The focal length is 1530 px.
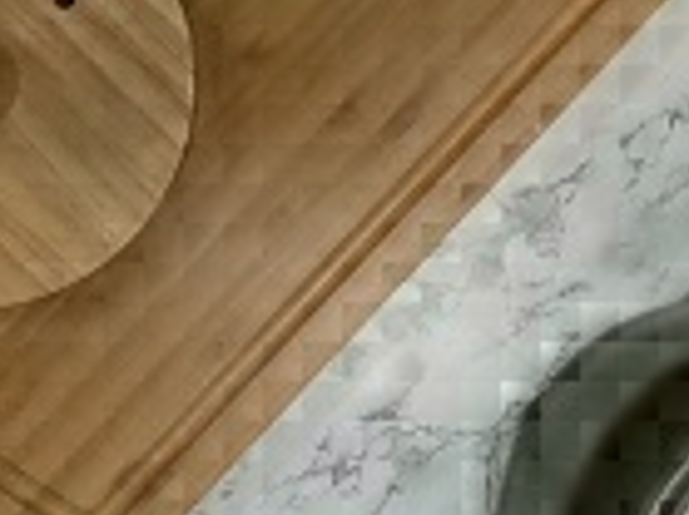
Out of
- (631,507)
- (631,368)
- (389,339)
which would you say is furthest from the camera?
(389,339)

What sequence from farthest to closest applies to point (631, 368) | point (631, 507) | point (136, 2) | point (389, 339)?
point (389, 339) > point (136, 2) > point (631, 368) > point (631, 507)

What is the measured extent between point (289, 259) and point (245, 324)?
0.026 metres

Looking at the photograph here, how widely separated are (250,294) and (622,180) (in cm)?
13.3

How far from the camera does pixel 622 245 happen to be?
0.525 meters

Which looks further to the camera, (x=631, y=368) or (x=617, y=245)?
(x=617, y=245)

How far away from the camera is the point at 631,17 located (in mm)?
508

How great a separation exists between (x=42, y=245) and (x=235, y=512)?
116mm

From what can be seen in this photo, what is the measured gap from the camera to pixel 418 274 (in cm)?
52.4

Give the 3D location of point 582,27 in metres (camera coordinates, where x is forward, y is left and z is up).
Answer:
(0.506, -0.079, 0.077)

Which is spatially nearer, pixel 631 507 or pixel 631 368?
pixel 631 507

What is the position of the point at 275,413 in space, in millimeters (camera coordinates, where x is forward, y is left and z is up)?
(505, 23, -51)

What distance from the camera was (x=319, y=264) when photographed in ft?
1.660

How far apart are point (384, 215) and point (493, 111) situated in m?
0.050

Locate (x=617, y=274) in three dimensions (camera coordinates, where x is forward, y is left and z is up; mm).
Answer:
(525, -94, -6)

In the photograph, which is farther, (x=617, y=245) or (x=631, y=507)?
(x=617, y=245)

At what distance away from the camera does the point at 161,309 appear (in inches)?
19.88

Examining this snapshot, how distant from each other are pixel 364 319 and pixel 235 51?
3.88 inches

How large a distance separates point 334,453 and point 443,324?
0.189ft

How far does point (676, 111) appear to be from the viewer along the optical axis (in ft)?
1.718

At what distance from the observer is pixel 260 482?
0.525m

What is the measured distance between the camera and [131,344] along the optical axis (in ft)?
1.656

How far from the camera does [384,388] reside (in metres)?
0.524
